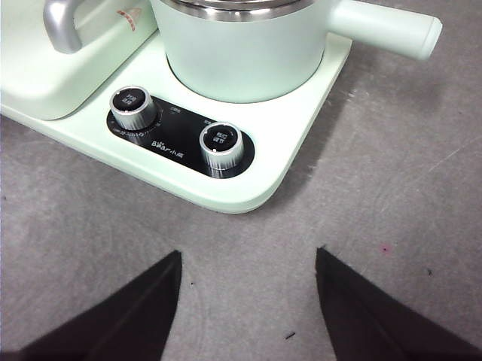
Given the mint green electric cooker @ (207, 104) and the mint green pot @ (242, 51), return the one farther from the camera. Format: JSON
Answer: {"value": "mint green electric cooker"}
